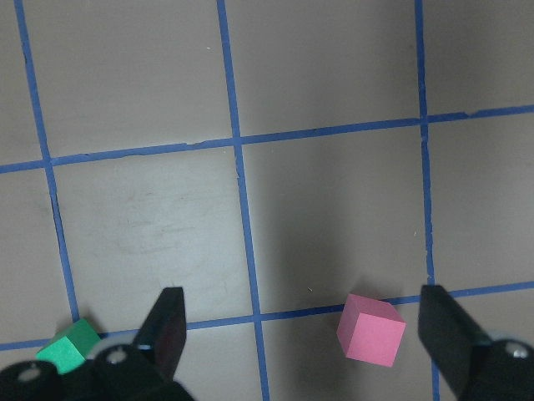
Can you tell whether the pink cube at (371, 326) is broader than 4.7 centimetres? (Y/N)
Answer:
Y
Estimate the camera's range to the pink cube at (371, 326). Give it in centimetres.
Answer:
Maybe 47.3 centimetres.
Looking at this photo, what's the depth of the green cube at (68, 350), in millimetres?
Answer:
I'd say 473 millimetres.
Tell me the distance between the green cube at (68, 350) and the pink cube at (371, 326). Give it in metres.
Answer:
approx 0.370 metres
